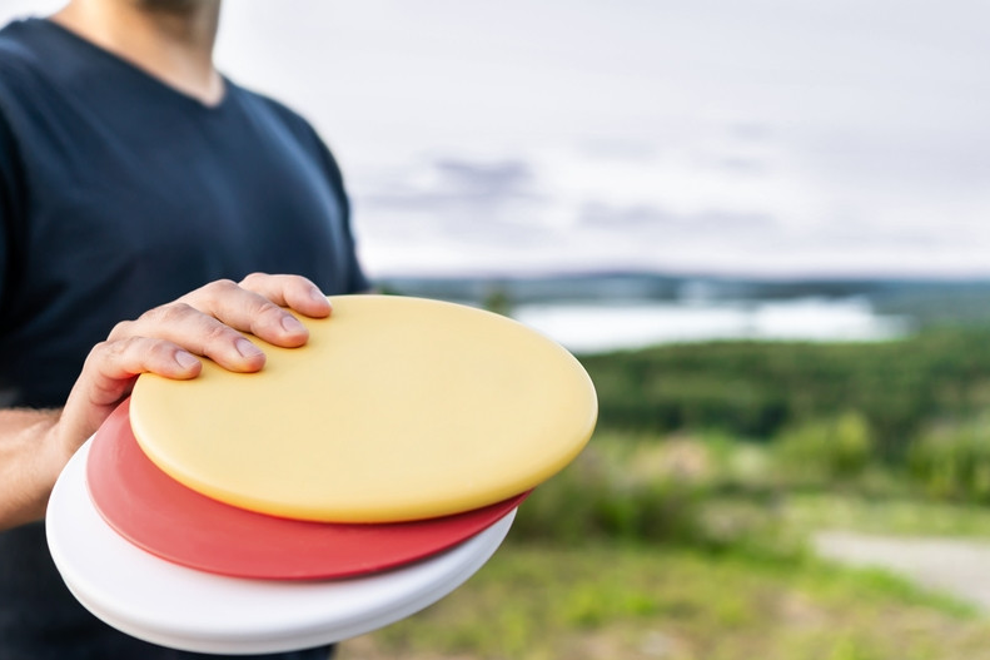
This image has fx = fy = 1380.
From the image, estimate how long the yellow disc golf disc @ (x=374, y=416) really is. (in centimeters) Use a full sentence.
Judging from the image, the yellow disc golf disc @ (x=374, y=416) is about 22.4 cm long.
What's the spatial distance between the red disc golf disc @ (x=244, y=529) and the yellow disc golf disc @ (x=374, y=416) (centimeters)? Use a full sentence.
The real-world distance between the red disc golf disc @ (x=244, y=529) and the yellow disc golf disc @ (x=374, y=416) is approximately 9.4 cm.
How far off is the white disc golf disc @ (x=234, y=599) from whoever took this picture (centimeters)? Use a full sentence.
Seen from the camera, the white disc golf disc @ (x=234, y=599) lies at a depth of 59.7 cm.
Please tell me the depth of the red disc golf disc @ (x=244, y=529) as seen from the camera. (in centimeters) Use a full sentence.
The red disc golf disc @ (x=244, y=529) appears at a camera distance of 62.4 cm.
